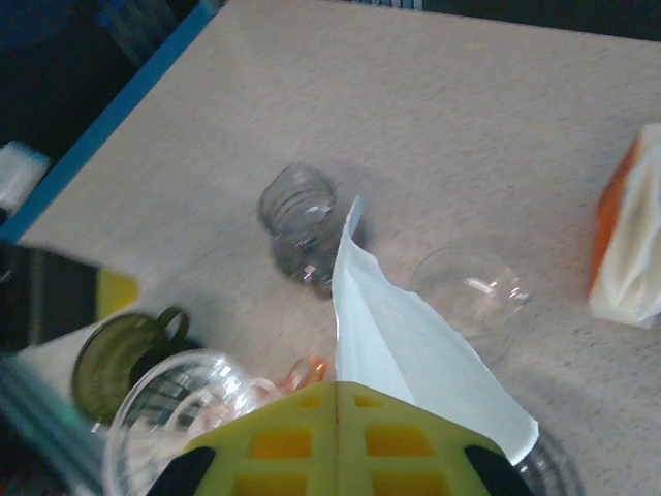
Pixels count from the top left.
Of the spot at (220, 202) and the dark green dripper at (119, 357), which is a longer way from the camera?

spot at (220, 202)

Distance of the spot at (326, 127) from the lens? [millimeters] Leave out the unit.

548

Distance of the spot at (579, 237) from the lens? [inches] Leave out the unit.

15.8

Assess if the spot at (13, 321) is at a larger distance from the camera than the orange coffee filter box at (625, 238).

Nope.

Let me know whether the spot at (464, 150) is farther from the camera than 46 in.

Nope.

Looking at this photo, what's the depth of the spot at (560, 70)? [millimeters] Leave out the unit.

495

